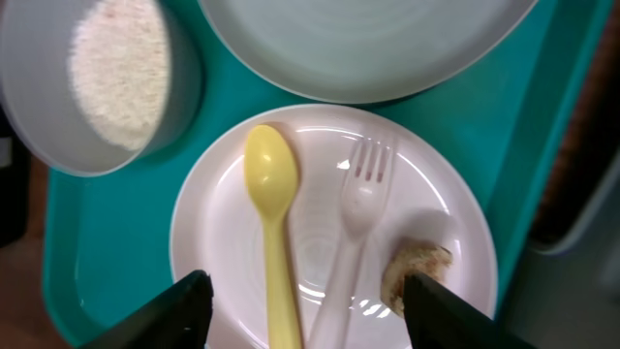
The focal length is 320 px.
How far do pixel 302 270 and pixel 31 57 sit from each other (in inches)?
8.57

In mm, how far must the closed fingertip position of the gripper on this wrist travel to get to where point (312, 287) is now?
113

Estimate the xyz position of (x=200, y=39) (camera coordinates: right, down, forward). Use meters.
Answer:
(-0.069, -0.086, 0.202)

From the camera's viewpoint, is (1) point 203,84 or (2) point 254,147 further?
(1) point 203,84

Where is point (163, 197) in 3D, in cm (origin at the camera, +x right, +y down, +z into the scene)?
(-10.3, 1.8, 22.5)

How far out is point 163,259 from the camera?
0.232 metres

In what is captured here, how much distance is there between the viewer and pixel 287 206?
0.632 feet

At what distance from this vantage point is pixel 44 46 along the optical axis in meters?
0.199

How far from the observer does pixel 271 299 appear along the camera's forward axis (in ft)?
0.667

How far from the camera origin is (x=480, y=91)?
0.166 meters

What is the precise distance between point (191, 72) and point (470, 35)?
0.504 feet

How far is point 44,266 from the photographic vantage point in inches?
9.59

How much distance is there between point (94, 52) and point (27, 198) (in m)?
0.146

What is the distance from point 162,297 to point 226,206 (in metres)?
0.135

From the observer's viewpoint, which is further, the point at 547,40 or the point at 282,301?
the point at 282,301

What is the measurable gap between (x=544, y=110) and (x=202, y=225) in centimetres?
20.4

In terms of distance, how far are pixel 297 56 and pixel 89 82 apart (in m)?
0.147

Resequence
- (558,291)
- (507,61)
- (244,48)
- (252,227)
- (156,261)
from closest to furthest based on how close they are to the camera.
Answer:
(558,291) → (507,61) → (244,48) → (252,227) → (156,261)

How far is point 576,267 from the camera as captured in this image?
128 millimetres

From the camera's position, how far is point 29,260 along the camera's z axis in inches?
10.66

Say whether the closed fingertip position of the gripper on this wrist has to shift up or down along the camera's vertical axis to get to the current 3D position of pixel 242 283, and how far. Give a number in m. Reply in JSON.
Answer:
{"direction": "down", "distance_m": 0.040}

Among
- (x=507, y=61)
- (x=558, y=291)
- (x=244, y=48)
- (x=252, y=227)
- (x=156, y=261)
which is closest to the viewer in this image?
(x=558, y=291)

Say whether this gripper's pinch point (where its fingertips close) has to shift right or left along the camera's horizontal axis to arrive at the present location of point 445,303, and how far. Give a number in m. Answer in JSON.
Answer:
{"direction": "right", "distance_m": 0.031}

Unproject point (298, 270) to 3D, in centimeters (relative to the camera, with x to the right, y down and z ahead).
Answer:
(-0.5, 6.3, 20.2)

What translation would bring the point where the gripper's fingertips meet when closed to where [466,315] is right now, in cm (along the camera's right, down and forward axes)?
(3.3, -0.5, -3.0)

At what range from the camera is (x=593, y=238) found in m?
0.124

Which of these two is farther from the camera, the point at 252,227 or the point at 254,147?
the point at 252,227
